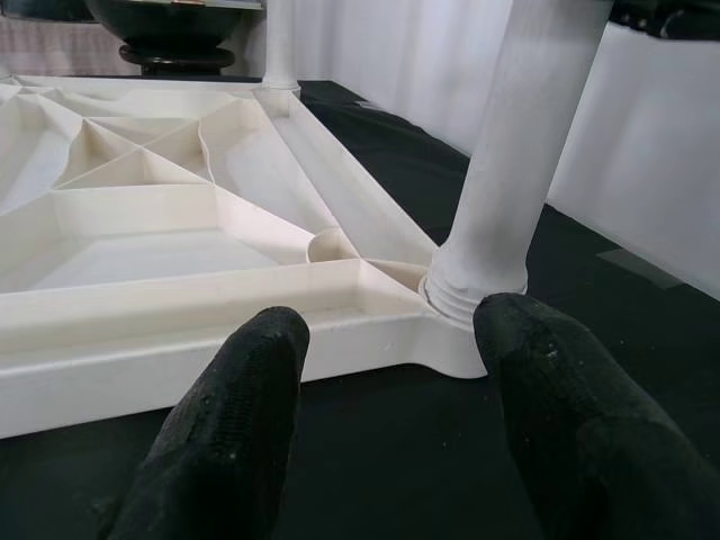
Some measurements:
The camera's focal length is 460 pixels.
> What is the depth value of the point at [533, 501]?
approximately 6.9 cm
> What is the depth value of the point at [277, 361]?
approximately 7.9 cm
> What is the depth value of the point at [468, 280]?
approximately 22.8 cm
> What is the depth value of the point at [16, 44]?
approximately 100.1 cm
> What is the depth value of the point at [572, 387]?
approximately 6.4 cm
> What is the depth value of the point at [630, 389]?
approximately 6.2 cm
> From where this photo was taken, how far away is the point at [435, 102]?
approximately 72.6 cm
